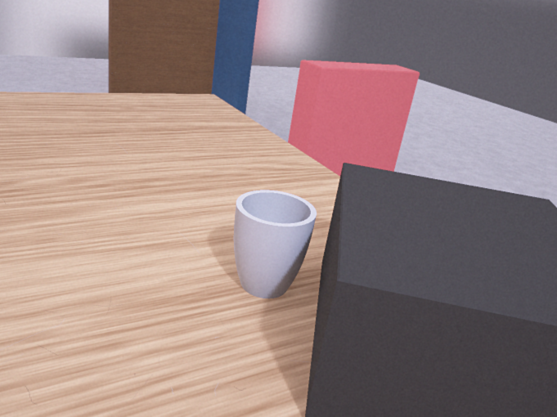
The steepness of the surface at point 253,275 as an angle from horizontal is 77°.
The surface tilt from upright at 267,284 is 15°.
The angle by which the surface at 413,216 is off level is 0°.
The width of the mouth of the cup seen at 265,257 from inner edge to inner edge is 1.5 in.
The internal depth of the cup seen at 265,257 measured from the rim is 2.0 in.
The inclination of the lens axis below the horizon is 25°.
